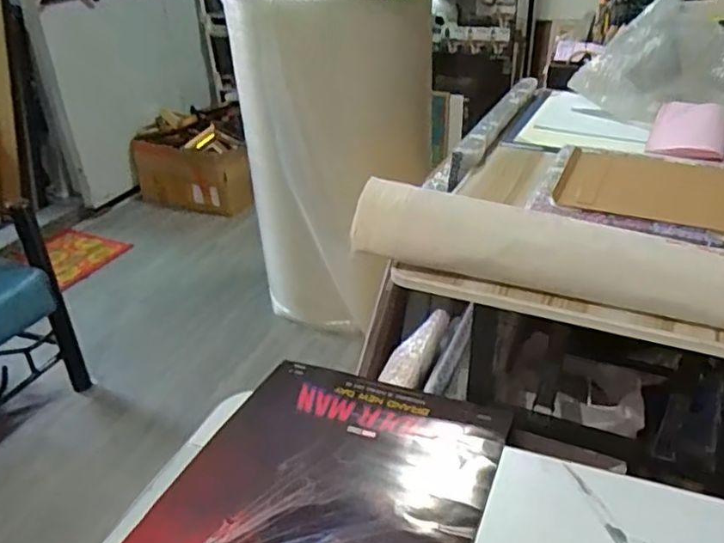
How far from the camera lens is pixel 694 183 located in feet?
3.17

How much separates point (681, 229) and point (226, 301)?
1530 millimetres

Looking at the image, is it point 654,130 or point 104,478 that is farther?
point 104,478

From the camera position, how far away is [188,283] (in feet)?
7.24

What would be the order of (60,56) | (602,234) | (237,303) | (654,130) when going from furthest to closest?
(60,56) > (237,303) > (654,130) > (602,234)

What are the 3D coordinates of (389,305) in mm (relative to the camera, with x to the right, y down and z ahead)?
(58, 70, 1295)

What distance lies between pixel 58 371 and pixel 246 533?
4.328 ft

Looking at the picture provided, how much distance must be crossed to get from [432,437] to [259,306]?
4.726ft

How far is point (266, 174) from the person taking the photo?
6.035 feet

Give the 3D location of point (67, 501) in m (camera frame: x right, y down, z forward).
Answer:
(-0.650, 0.508, 1.418)

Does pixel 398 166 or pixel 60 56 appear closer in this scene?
pixel 398 166

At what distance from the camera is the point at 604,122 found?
4.341ft

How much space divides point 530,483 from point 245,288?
1.61 m

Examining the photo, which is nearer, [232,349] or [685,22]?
[685,22]

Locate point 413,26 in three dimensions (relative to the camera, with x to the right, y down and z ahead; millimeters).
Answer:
(130, -624, 1597)

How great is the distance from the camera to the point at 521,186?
1069 mm

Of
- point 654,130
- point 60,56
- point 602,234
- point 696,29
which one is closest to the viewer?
point 602,234

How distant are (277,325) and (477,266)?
1.33 metres

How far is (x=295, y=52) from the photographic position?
5.104 ft

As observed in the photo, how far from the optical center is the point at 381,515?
601 mm

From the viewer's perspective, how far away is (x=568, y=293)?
745 millimetres

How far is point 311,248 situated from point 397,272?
1098mm

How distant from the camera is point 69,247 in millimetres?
2537
